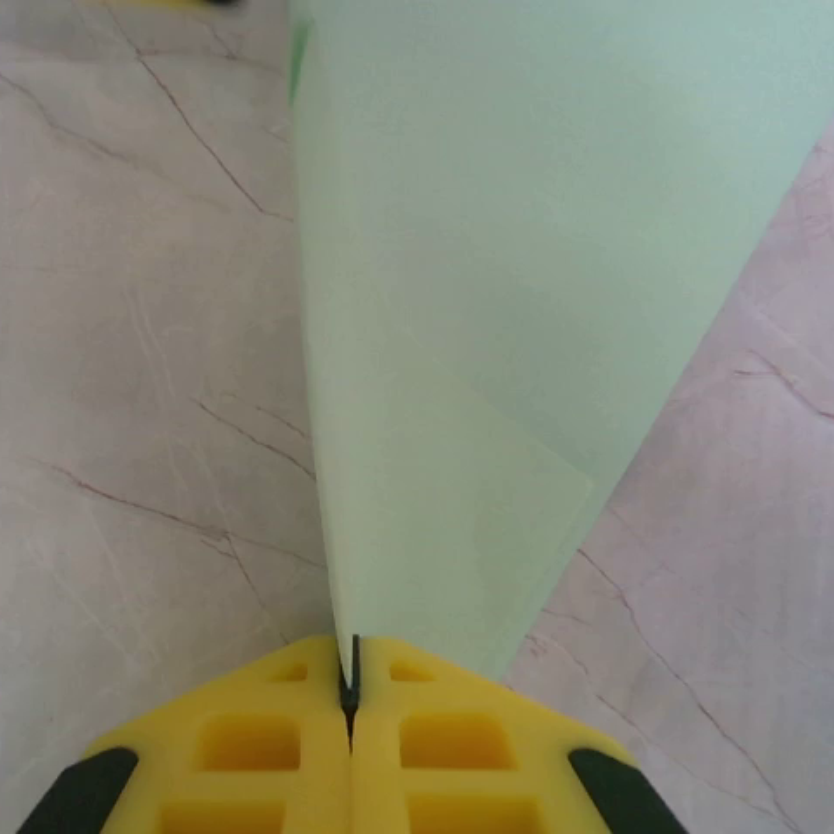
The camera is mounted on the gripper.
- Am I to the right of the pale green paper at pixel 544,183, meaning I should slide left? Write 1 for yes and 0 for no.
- 0
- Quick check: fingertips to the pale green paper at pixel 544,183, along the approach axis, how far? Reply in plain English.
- In the pointing direction, the distance still to close between the jaws and the pale green paper at pixel 544,183 is 5.6 centimeters.
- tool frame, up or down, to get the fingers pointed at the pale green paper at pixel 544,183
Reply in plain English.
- For pointing at the pale green paper at pixel 544,183, the required vertical shift in the gripper's own frame is up.
